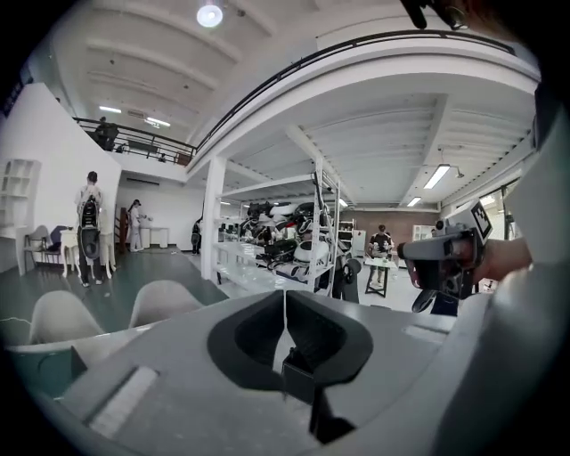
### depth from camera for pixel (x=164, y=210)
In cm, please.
419.9 centimetres

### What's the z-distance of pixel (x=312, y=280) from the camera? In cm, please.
106.9 centimetres

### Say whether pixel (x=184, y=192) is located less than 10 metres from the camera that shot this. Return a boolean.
true

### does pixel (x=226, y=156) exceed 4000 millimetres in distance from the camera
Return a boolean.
false

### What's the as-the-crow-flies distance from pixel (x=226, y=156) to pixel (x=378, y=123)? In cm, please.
268.2 centimetres

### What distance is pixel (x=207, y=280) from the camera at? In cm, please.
234.3 centimetres

